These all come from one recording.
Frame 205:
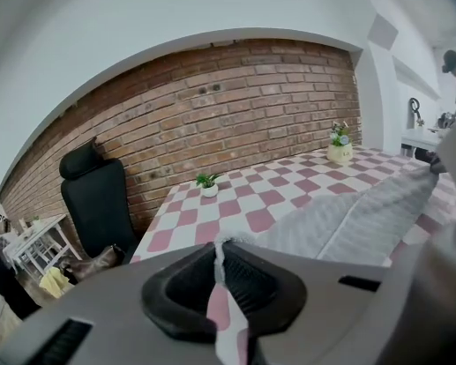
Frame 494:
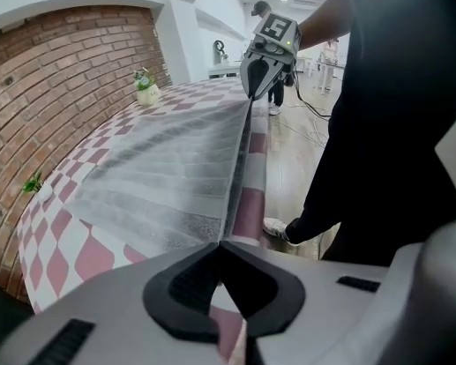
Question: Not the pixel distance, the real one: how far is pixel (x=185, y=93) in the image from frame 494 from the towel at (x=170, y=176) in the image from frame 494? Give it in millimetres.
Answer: 560 mm.

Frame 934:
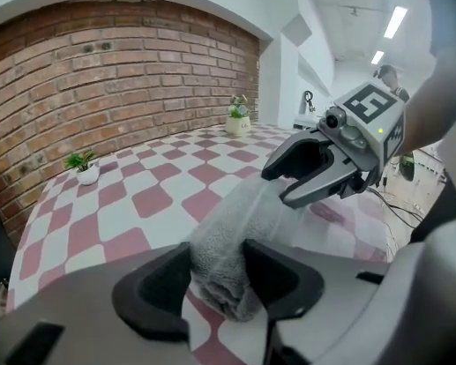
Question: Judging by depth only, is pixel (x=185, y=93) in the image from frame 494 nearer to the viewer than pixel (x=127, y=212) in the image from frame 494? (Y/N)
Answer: N.

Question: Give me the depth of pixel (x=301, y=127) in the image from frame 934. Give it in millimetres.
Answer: 1395 mm.

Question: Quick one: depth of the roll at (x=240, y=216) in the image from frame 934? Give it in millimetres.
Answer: 111 mm.

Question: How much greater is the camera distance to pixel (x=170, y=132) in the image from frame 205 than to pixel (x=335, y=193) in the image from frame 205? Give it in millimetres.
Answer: 272 mm.

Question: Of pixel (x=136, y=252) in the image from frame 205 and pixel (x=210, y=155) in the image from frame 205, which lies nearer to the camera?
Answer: Pixel (x=136, y=252) in the image from frame 205.

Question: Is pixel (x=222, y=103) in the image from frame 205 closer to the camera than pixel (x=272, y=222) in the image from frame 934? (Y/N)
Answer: N.

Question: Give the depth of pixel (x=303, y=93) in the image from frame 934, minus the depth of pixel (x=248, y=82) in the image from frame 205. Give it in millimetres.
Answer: 1219 mm.

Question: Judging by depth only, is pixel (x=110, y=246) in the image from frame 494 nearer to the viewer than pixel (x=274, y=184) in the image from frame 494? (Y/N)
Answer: Y.

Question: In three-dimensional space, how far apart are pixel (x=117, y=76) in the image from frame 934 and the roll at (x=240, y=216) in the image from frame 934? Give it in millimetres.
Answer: 663 mm.

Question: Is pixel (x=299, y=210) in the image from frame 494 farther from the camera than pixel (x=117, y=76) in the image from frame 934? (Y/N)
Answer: Y.

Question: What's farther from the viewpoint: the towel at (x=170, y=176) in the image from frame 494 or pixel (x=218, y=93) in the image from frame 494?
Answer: Pixel (x=218, y=93) in the image from frame 494.

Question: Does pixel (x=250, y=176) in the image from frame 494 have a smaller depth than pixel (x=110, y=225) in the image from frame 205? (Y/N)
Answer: Y.

